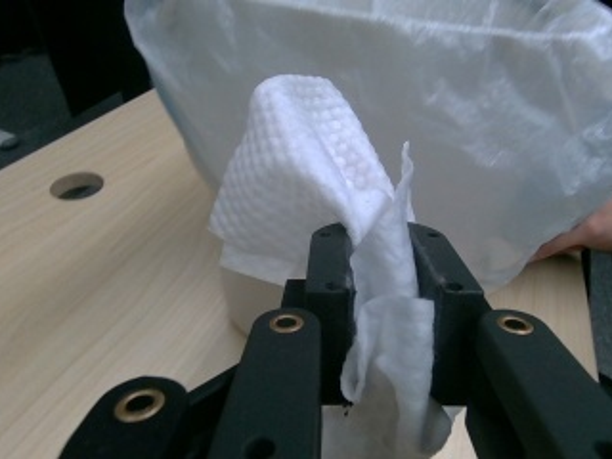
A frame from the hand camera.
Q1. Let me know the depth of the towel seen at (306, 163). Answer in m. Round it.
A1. In camera coordinates, the towel seen at (306, 163) has a depth of 0.11m.

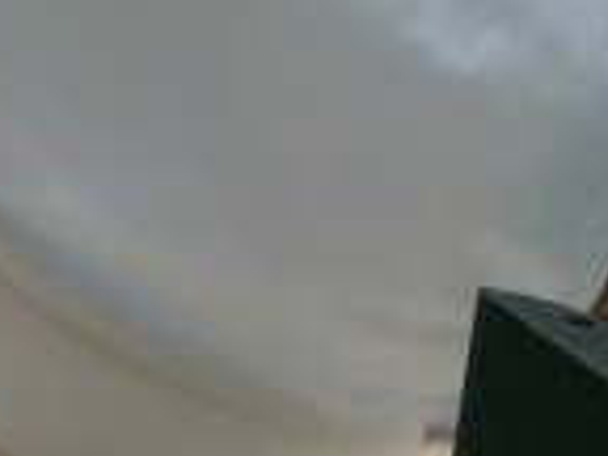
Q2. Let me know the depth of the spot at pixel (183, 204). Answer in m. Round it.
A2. In camera coordinates, the spot at pixel (183, 204) has a depth of 0.21m.

